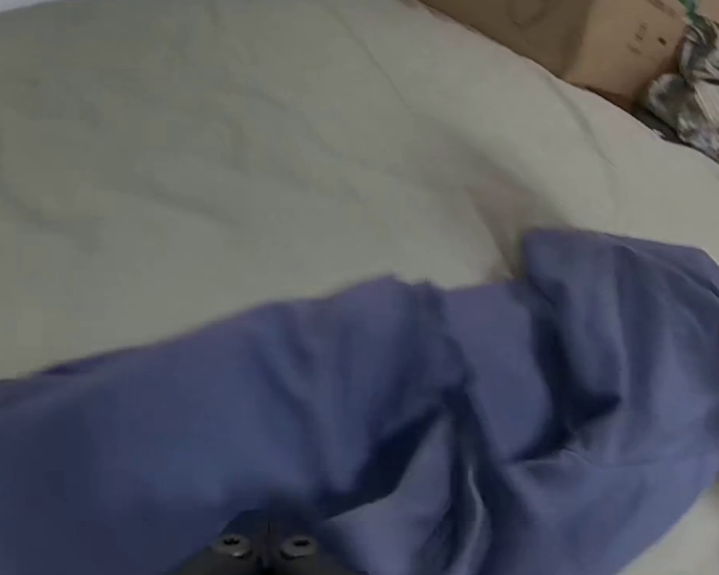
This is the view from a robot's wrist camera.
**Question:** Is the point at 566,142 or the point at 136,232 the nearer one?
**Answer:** The point at 136,232.

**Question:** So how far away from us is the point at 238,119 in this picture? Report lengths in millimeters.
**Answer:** Its depth is about 281 millimeters.

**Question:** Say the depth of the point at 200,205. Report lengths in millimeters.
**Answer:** Somewhere near 217 millimeters.

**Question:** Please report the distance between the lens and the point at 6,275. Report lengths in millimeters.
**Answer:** About 163 millimeters from the camera.

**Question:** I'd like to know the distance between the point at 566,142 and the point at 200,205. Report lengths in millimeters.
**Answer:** The distance is about 328 millimeters.

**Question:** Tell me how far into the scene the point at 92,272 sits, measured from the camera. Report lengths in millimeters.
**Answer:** The depth is 176 millimeters.

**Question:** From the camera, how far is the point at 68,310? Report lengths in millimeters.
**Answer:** I'd say 161 millimeters.

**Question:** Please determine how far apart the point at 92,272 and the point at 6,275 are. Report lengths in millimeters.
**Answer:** About 46 millimeters, straight-line.

